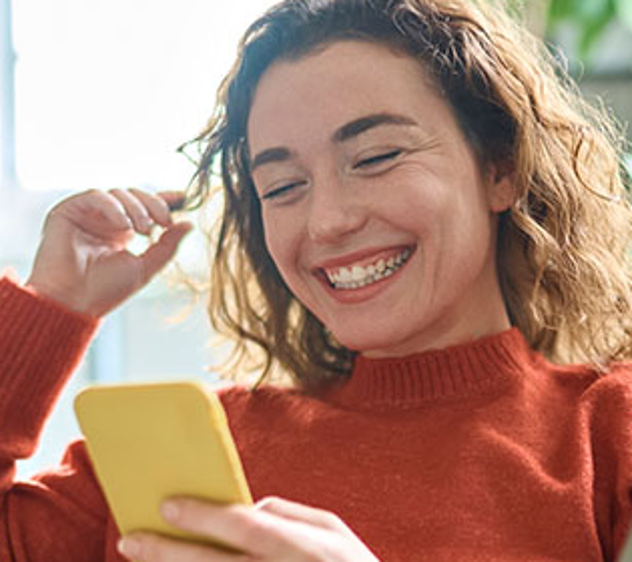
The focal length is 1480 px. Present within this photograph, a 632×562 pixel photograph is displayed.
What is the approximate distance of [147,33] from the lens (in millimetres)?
4784

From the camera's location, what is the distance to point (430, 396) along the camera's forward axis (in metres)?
1.29

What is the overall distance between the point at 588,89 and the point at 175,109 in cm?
172

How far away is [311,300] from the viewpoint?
1.32m

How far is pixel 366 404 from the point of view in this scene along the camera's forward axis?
1.32m

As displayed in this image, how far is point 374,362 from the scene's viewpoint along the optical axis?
4.37 ft

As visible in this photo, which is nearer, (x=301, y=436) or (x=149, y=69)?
(x=301, y=436)

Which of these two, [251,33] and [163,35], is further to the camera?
[163,35]

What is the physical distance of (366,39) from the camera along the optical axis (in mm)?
1331

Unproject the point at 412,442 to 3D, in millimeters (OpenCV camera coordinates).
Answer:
(81, 137, 1244)

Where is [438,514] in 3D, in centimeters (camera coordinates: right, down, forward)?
(10, 19, 117)

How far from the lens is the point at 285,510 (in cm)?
93

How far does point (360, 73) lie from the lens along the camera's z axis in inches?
51.3

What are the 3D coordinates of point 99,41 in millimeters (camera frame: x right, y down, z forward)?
(-693, -766, 4812)

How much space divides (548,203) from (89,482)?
19.7 inches

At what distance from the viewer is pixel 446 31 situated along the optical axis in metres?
1.36

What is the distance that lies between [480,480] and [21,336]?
0.43 metres

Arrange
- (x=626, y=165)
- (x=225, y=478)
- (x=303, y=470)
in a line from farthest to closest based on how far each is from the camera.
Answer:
1. (x=626, y=165)
2. (x=303, y=470)
3. (x=225, y=478)

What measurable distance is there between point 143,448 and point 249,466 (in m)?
0.34

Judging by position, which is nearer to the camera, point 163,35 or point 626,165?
point 626,165

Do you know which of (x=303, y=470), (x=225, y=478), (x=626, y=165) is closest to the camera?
(x=225, y=478)

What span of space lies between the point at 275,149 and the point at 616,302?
14.7 inches

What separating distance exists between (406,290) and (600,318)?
0.78 feet
